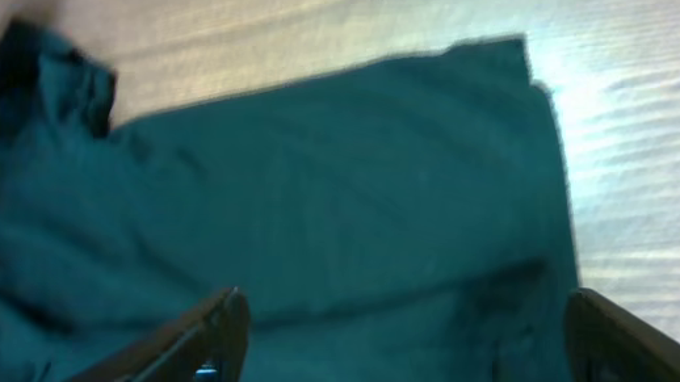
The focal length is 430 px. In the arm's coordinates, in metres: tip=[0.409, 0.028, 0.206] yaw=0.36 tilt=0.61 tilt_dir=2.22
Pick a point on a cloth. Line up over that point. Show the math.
Cloth: at (351, 193)
Going straight down, the gripper lands at: (464, 248)
Error right in the image ≈ -0.085 m
Error up in the image ≈ 0.039 m
Image right, in the arm's axes = (cos(yaw), sin(yaw)) = (cos(0.36), sin(0.36)) = (0.936, 0.352)
Image up, in the arm's axes = (-sin(yaw), cos(yaw)) = (-0.352, 0.936)
Move = error right × image right + error up × image up = -0.085 × (0.936, 0.352) + 0.039 × (-0.352, 0.936) = (-0.093, 0.007) m
Target = tip + move = (0.409, 0.028) + (-0.093, 0.007) = (0.316, 0.035) m
Distance to move = √((-0.093)² + 0.007²) = 0.093 m
Already lined up (within 0.02 m)? 0.093 ≥ 0.02, so no
